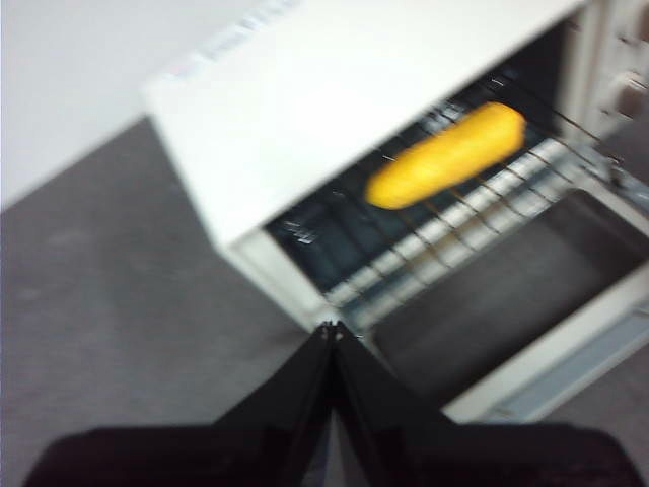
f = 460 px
the corn measured length: 13.2 cm
the corn depth from viewpoint: 32.5 cm
the corn breadth: 3.9 cm
